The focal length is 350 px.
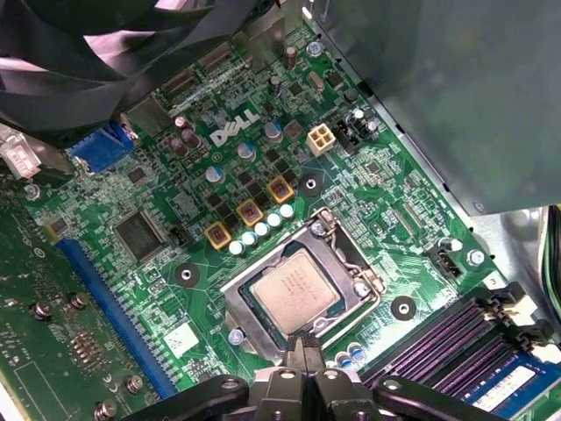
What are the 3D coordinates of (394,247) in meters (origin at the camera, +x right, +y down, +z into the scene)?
(0.057, 0.016, 0.172)

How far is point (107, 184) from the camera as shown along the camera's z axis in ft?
0.571

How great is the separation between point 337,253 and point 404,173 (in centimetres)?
5.4

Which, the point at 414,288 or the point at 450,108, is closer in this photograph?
the point at 450,108

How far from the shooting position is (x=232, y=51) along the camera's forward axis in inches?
7.10

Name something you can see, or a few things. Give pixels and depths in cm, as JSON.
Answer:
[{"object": "motherboard", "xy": [176, 264], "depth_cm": 17.0}, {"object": "cpu", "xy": [295, 294], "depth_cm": 16.4}]

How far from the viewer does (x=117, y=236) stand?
17.0 centimetres

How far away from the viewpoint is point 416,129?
174mm

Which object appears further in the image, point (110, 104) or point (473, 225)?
point (473, 225)

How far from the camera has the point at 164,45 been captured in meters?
0.124

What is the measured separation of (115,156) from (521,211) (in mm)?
211

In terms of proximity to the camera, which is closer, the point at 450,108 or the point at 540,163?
the point at 540,163

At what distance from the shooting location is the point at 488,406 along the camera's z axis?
0.141 meters

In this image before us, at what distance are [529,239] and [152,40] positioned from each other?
0.199 metres

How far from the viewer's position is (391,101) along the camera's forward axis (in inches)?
6.99

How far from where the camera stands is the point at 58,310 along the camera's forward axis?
13.0cm

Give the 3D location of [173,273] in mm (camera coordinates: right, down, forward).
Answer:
(-53, 29, 170)

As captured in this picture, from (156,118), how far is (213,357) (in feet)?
0.384
